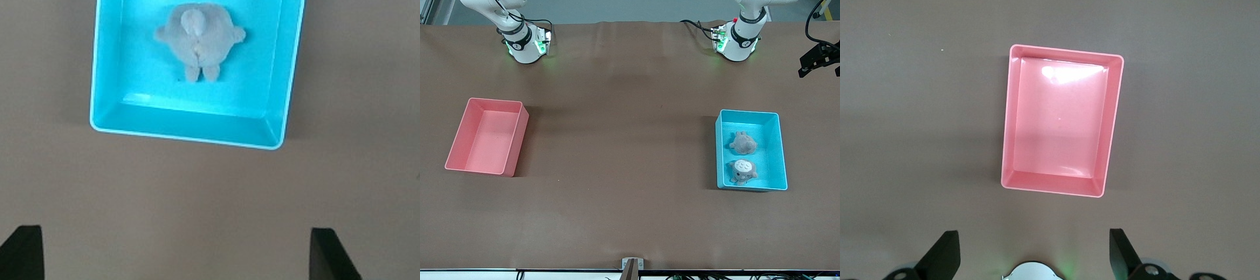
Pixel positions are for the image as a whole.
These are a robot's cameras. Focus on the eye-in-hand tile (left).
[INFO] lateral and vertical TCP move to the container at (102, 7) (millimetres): 114 to the left, 118 up
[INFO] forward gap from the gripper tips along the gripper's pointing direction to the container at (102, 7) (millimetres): 394
